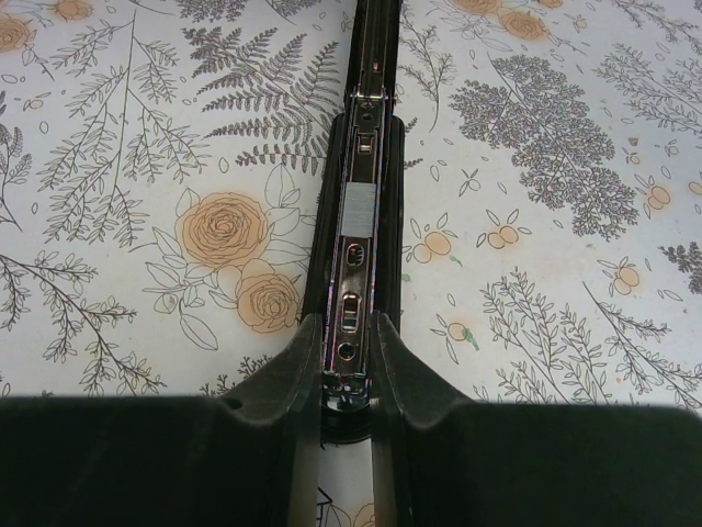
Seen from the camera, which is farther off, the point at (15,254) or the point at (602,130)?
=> point at (602,130)
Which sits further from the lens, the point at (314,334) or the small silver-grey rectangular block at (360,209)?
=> small silver-grey rectangular block at (360,209)
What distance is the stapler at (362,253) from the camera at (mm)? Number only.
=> 161
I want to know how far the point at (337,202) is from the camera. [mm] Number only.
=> 174
